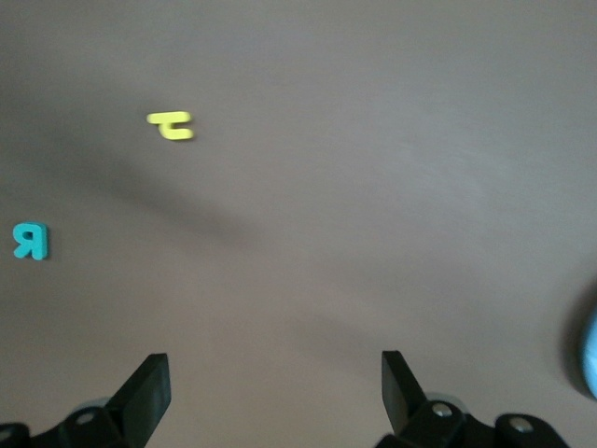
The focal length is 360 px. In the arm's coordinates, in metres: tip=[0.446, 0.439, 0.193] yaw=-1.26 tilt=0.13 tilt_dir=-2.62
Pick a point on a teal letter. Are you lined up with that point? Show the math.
Teal letter: at (30, 235)
Spot straight below the gripper: (281, 238)
Gap right in the image ≈ -0.236 m
Gap up in the image ≈ 0.010 m
Image right, in the arm's axes = (cos(yaw), sin(yaw)) = (cos(-1.26), sin(-1.26)) = (0.306, -0.952)
Image up, in the arm's axes = (-sin(yaw), cos(yaw)) = (0.952, 0.306)
Move = gap right * image right + gap up * image up = -0.236 * (0.306, -0.952) + 0.010 * (0.952, 0.306) = (-0.063, 0.228) m
Target = tip + move = (0.446, 0.439) + (-0.063, 0.228) = (0.383, 0.667) m
Length of the move = sqrt((-0.063)^2 + 0.228^2) = 0.237 m
Lined up (within 0.02 m)? 0.237 >= 0.02, so no
